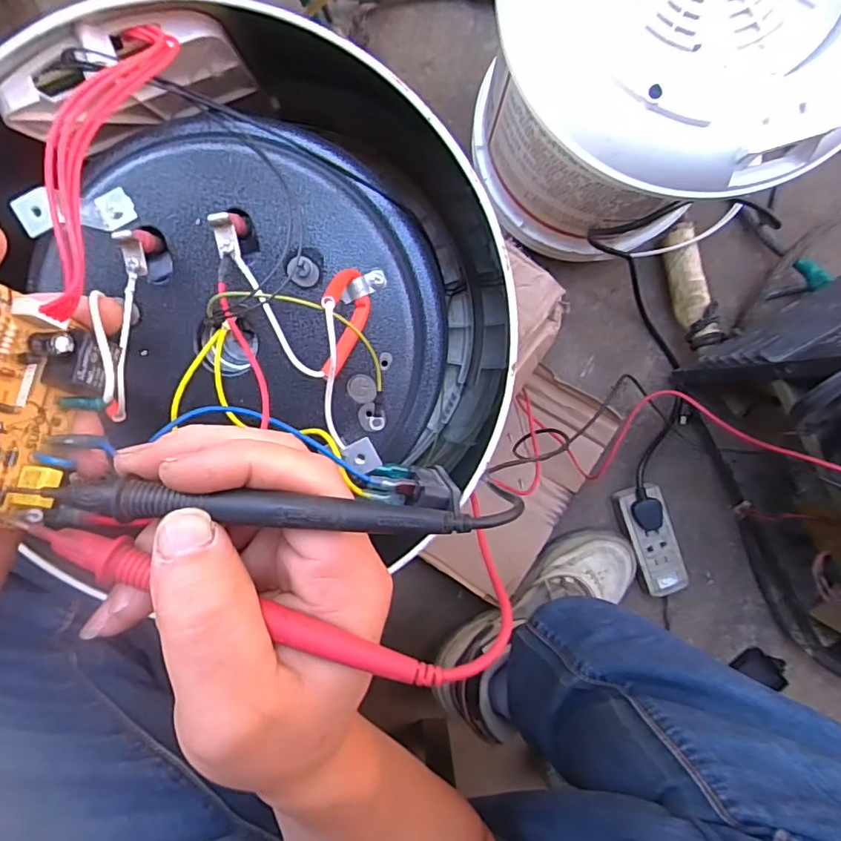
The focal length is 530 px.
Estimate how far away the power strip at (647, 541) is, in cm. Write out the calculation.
Edge pixels: (634, 487), (670, 595)
Physical size ≈ 13.7 cm
Apparent size = √((670 − 634)² + (595 − 487)²) = 114 px
Depth = focal length × physical size ÷ apparent size = 530 × 13.7 ÷ 114 = 63.7 cm
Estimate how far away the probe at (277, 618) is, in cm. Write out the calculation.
Edge pixels: (31, 528), (431, 669)
Physical size ≈ 12.6 cm
Apparent size = √((431 − 31)² + (669 − 528)²) = 424 px
Depth = focal length × physical size ÷ apparent size = 530 × 12.6 ÷ 424 = 15.8 cm
